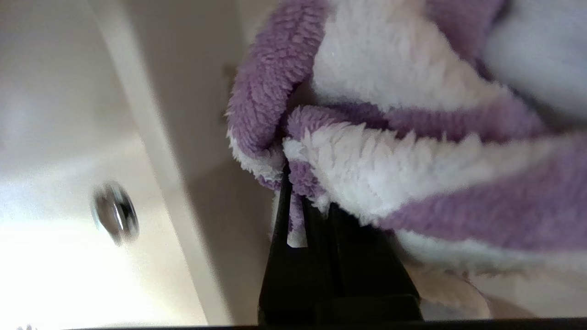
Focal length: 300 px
Given 450 mm, is pixel column 19, row 90 nearer the camera than that? Format: JSON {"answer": true}
